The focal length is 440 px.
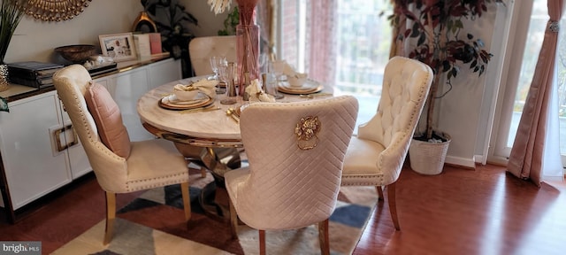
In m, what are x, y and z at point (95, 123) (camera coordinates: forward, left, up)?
(2.14, 0.92, 0.02)

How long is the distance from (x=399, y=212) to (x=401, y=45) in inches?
50.3

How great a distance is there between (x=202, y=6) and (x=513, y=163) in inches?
114

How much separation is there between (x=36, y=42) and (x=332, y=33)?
229cm

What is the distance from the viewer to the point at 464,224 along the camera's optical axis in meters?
2.62

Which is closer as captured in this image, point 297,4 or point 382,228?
point 382,228

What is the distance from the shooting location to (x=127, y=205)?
9.28 feet

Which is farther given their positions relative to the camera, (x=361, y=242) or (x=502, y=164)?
(x=502, y=164)

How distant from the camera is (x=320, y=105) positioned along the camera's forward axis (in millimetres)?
1622

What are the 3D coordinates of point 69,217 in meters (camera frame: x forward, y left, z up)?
(2.71, 1.32, -0.56)

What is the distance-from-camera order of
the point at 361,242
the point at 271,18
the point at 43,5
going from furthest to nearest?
the point at 271,18 > the point at 43,5 > the point at 361,242

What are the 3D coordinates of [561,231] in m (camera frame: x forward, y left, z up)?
(2.54, -1.62, -0.61)

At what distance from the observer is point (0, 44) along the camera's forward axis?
261 cm

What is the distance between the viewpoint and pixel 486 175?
3.25 meters

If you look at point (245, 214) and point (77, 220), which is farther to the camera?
point (77, 220)

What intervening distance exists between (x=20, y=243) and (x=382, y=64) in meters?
3.19

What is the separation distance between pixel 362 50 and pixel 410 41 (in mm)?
831

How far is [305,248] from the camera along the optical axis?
2379 mm

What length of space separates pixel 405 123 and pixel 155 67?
7.09 ft

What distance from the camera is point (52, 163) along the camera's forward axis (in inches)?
109

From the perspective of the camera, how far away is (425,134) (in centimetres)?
333

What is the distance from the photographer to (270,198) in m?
1.82

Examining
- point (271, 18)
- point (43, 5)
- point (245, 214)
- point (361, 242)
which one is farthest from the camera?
point (271, 18)
